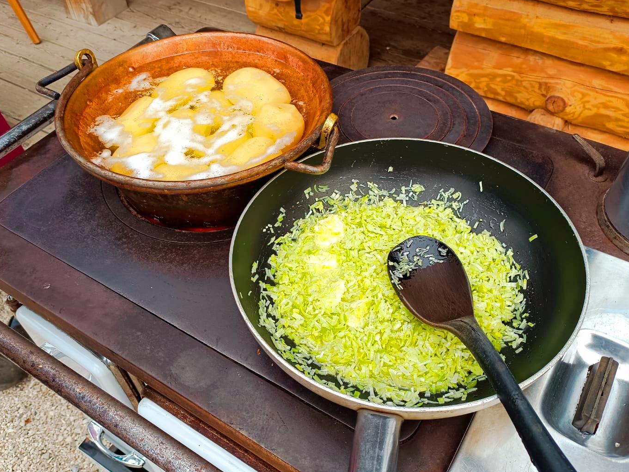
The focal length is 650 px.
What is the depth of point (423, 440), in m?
0.565
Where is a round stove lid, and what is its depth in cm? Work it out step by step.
Pixel: (410, 106)
Opposite edges: (334, 95), (491, 118)
Span in pixels = √((491 − 334)² + (118 − 95)²) = 159 px
Real span ≈ 19.3 cm
Distance = focal length × real span / span in pixels = 650 × 19.3 / 159 = 78.9 cm
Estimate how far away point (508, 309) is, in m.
0.589
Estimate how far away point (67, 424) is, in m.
1.029
